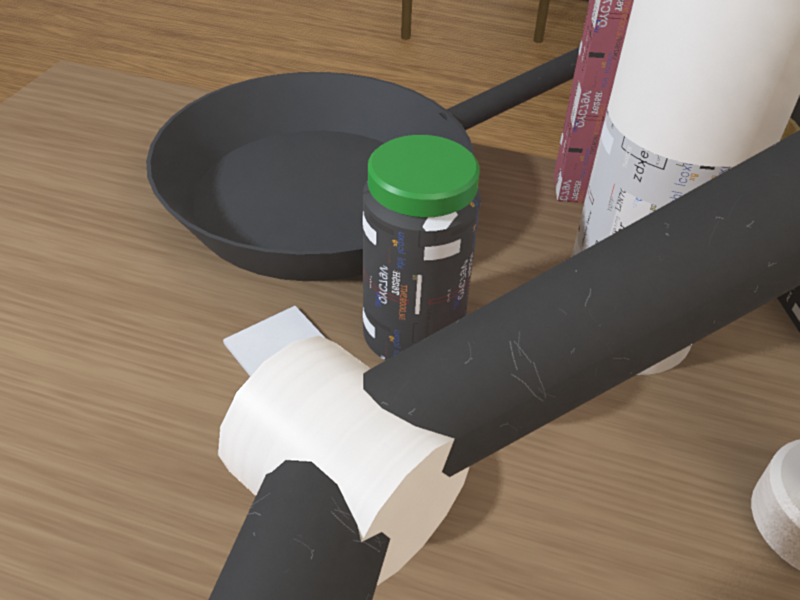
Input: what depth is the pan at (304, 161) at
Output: It's 636 millimeters away.
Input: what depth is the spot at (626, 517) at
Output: It's 412 millimeters away.
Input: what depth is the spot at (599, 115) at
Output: It's 560 millimeters away.
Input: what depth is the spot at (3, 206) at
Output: It's 586 millimeters away.
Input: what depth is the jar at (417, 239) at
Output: It's 406 millimeters away.
